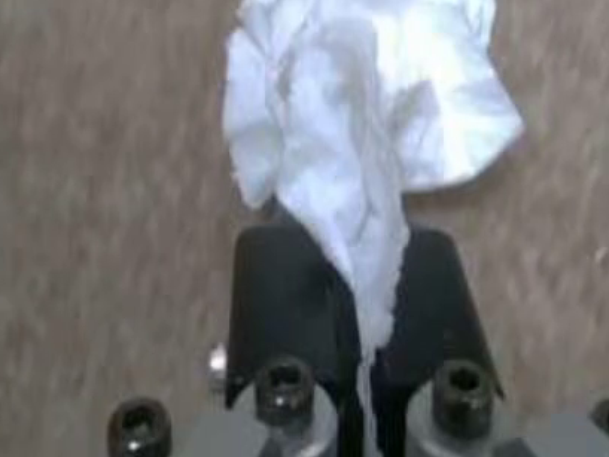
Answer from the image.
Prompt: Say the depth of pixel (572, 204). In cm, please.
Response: 14.1 cm

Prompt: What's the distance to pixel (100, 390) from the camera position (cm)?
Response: 12.1 cm

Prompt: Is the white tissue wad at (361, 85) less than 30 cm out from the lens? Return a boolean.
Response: true

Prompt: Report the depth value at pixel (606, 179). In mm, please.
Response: 144 mm

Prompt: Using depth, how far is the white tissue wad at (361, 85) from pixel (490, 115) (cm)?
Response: 2.8 cm

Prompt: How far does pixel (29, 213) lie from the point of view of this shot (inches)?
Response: 5.1 in

